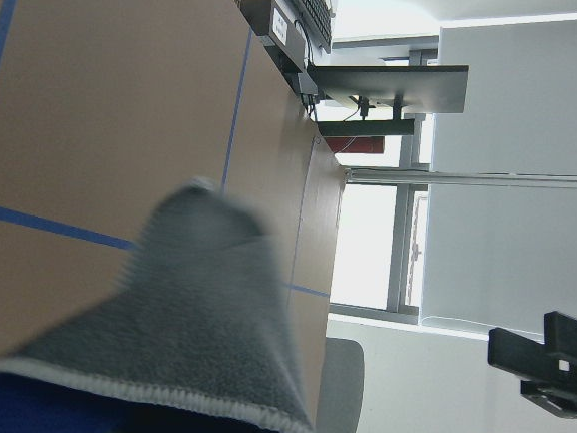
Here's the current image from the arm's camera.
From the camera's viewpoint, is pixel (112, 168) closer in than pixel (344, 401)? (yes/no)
yes
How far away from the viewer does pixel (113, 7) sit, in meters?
0.472
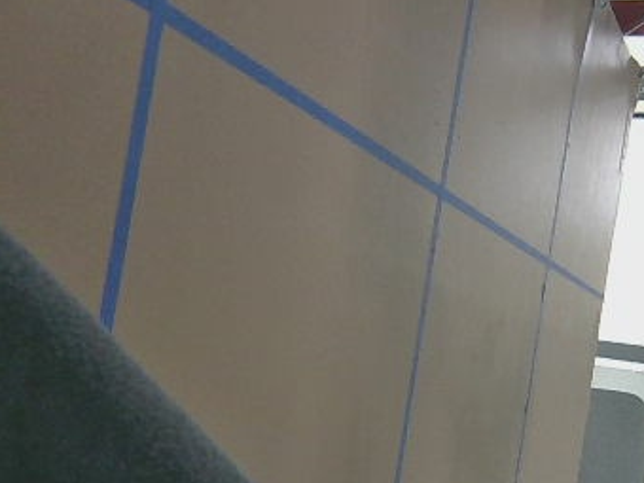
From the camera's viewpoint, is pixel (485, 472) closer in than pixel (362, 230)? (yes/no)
no
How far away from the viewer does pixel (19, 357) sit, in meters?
0.225
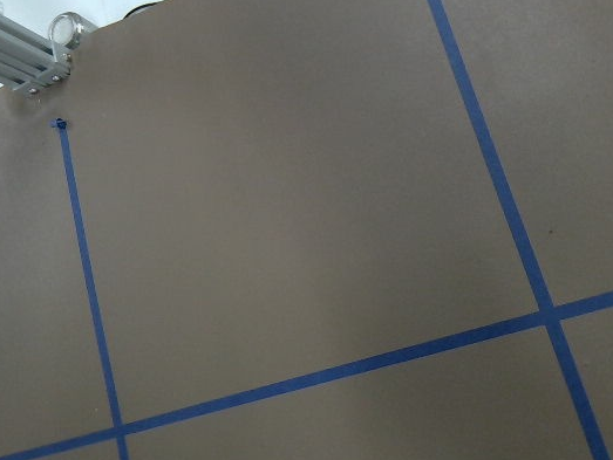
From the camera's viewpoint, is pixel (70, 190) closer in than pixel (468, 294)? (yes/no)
no
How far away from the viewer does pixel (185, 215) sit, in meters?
0.517
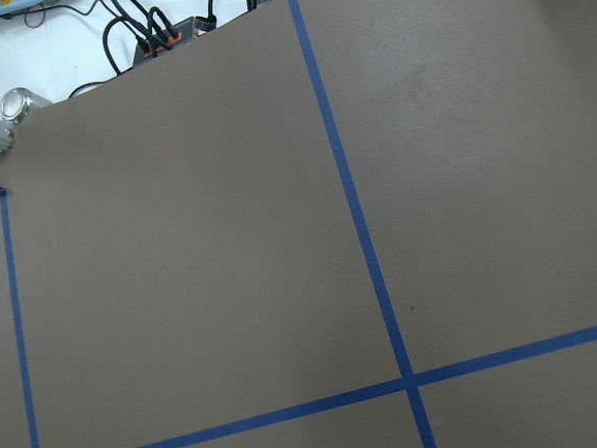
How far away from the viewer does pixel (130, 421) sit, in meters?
0.473
